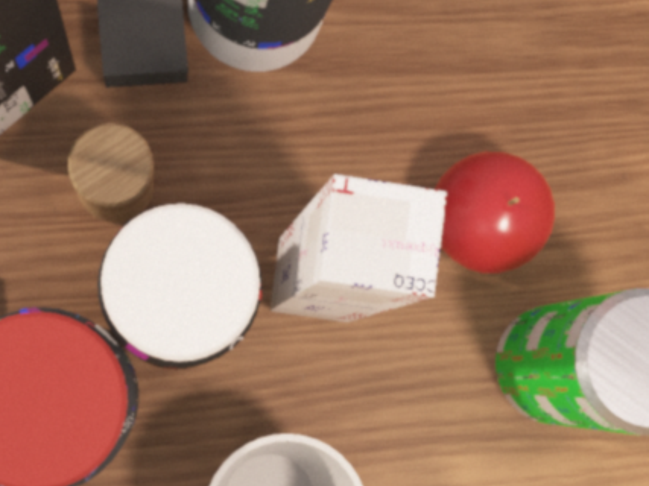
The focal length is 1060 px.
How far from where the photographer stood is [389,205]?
0.403 metres

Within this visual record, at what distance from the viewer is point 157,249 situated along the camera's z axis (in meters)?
0.445

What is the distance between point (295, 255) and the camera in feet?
1.613

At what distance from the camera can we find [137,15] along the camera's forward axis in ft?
1.847

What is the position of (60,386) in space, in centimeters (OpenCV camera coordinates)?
(-11.2, 6.1, 44.2)

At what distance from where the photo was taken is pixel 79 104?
22.67 inches

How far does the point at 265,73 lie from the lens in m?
0.594

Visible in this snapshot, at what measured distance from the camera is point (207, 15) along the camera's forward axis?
0.542 meters

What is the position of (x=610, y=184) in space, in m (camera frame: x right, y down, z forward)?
(0.163, -0.033, 0.617)

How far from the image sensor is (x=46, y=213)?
0.565 m

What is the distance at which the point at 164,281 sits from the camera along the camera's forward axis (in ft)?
1.457

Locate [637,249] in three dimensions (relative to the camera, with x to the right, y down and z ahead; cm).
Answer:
(17.8, 0.4, 61.4)

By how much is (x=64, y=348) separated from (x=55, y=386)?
17 mm
